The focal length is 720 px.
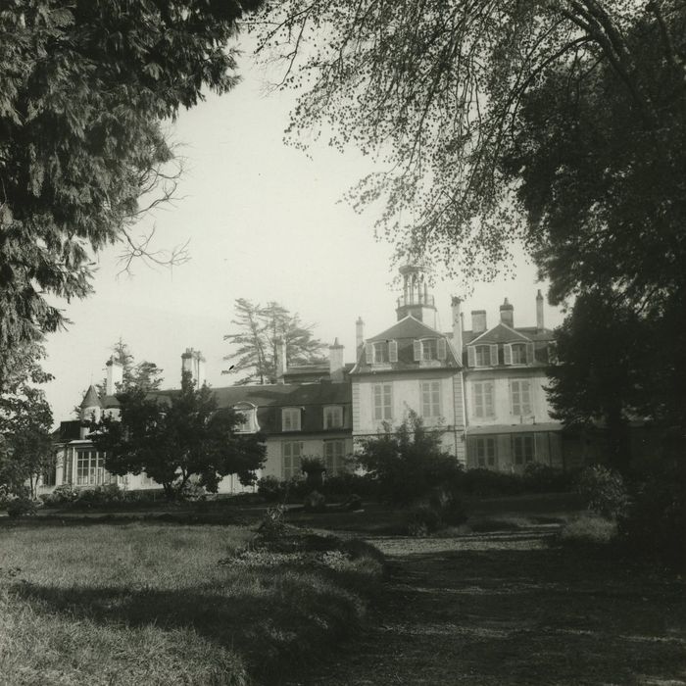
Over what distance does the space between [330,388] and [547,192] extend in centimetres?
2904

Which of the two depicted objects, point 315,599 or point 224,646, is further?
point 315,599

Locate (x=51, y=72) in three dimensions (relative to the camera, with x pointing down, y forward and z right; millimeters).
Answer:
(-2790, 7387, -3002)

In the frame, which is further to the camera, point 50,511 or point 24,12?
point 50,511

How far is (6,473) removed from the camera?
53.5 ft

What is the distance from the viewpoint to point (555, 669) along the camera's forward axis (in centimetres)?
535

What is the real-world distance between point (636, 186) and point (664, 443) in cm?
450

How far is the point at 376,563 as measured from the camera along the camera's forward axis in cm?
972

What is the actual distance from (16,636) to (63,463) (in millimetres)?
37593

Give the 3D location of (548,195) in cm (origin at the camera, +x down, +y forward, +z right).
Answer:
(-235, 1141, 326)

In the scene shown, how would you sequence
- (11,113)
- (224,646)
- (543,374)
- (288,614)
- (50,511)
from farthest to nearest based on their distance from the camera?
(543,374), (50,511), (11,113), (288,614), (224,646)

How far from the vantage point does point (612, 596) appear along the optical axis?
8359mm

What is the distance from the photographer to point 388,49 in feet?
30.2

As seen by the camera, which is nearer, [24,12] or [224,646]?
[224,646]

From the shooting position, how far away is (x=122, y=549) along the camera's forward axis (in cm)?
1096

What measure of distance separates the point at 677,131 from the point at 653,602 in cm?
568

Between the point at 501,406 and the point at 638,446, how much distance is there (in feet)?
22.8

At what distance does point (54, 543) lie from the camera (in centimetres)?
1202

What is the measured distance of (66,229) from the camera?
30.1ft

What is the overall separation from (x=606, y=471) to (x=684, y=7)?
352 inches

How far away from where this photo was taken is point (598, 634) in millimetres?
6438

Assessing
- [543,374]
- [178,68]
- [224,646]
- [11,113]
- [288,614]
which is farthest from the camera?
[543,374]

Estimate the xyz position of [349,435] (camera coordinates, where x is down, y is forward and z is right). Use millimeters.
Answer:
(4886, 37844, 336)
